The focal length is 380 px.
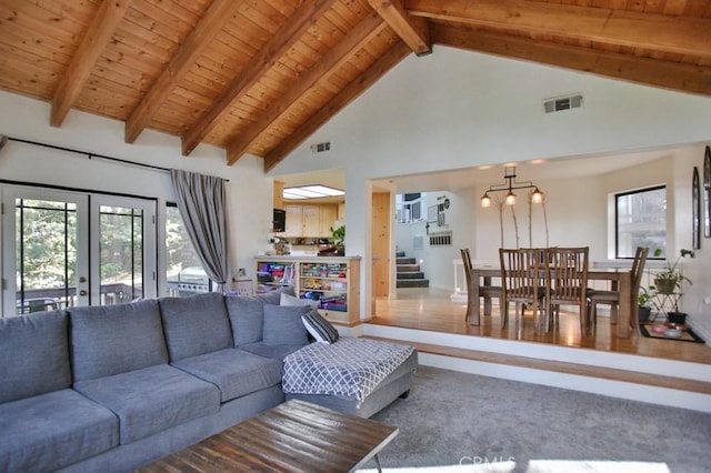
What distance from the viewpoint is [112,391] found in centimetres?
229

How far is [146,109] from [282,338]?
111 inches

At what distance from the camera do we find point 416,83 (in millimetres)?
5031

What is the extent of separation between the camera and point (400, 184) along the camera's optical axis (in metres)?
7.30

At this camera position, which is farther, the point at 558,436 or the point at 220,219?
the point at 220,219

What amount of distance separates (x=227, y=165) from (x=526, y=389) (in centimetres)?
467

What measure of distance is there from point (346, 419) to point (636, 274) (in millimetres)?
3866

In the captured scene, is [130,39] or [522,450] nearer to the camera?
[522,450]

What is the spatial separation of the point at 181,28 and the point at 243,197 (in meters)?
2.63

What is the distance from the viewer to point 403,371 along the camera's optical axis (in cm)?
317

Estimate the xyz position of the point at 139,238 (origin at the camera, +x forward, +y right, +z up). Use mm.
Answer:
(4543, -2552, -20)

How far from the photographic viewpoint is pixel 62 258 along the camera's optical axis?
384 centimetres

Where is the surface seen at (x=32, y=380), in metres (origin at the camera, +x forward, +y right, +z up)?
(2.25, -1.89, -0.84)

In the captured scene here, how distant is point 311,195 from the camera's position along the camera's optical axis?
826 centimetres

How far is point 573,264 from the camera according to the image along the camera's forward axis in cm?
423

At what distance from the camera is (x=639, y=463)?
2.33 meters

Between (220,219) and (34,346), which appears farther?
(220,219)

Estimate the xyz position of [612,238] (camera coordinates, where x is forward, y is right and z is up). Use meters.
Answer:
(6.76, 4.52, -0.03)

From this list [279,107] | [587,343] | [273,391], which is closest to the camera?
[273,391]

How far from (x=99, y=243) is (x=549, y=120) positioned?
5.02 metres

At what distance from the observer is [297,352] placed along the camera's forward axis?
3084mm

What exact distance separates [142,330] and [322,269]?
2.87 m

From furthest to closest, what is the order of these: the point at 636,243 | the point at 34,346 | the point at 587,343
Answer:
the point at 636,243 > the point at 587,343 > the point at 34,346
